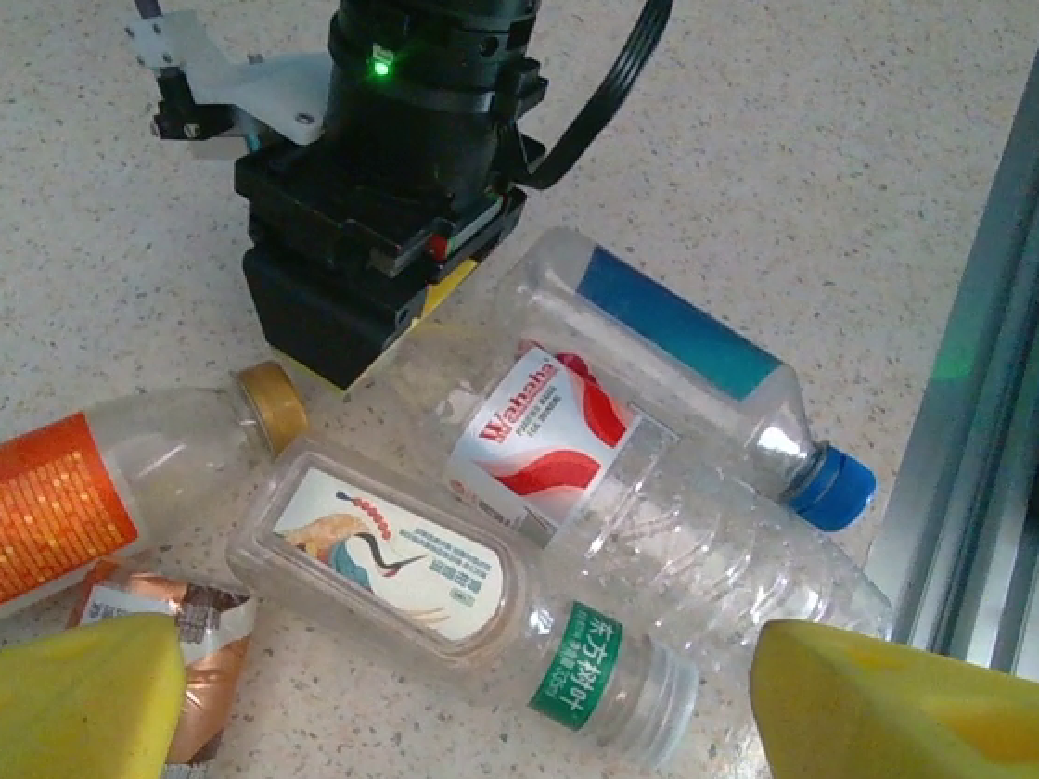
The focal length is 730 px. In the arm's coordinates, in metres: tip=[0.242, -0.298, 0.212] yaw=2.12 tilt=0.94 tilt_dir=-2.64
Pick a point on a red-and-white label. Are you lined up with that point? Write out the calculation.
Red-and-white label: at (551, 434)
Where the gripper would land if lowered vertically: (436, 720)
Offset right in the picture ≈ 0.037 m
Offset up in the picture ≈ 0.089 m
Picture right, in the arm's axes = (cos(yaw), sin(yaw)) = (cos(2.12), sin(2.12)) = (-0.522, 0.853)
Picture up, in the arm's axes = (-sin(yaw), cos(yaw)) = (-0.853, -0.522)
Move = offset right × picture right + offset up × picture up = 0.037 × (-0.522, 0.853) + 0.089 × (-0.853, -0.522) = (-0.095, -0.015) m
New position = tip + move = (0.242, -0.298) + (-0.095, -0.015) = (0.147, -0.313) m
Length of the move = √((-0.095)² + (-0.015)²) = 0.096 m
Lined up (within 0.02 m)? 0.096 ≥ 0.02, so no
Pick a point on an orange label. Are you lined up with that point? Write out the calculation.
Orange label: at (0, 527)
Where the gripper would land if lowered vertically: (436, 720)
Offset right in the picture ≈ -0.148 m
Offset up in the picture ≈ 0.054 m
Picture right, in the arm's axes = (cos(yaw), sin(yaw)) = (cos(2.12), sin(2.12)) = (-0.522, 0.853)
Picture up, in the arm's axes = (-sin(yaw), cos(yaw)) = (-0.853, -0.522)
Move = offset right × picture right + offset up × picture up = -0.148 × (-0.522, 0.853) + 0.054 × (-0.853, -0.522) = (0.031, -0.154) m
New position = tip + move = (0.242, -0.298) + (0.031, -0.154) = (0.273, -0.452) m
Length of the move = √(0.031² + (-0.154)²) = 0.157 m
Lined up (within 0.02 m)? 0.157 ≥ 0.02, so no
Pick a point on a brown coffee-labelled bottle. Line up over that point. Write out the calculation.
Brown coffee-labelled bottle: at (210, 677)
Where the gripper would land if lowered vertically: (436, 720)
Offset right in the picture ≈ -0.074 m
Offset up in the picture ≈ 0.010 m
Picture right, in the arm's axes = (cos(yaw), sin(yaw)) = (cos(2.12), sin(2.12)) = (-0.522, 0.853)
Picture up, in the arm's axes = (-sin(yaw), cos(yaw)) = (-0.853, -0.522)
Move = offset right × picture right + offset up × picture up = -0.074 × (-0.522, 0.853) + 0.010 × (-0.853, -0.522) = (0.030, -0.068) m
New position = tip + move = (0.242, -0.298) + (0.030, -0.068) = (0.272, -0.366) m
Length of the move = √(0.030² + (-0.068)²) = 0.074 m
Already lined up (within 0.02 m)? 0.074 ≥ 0.02, so no
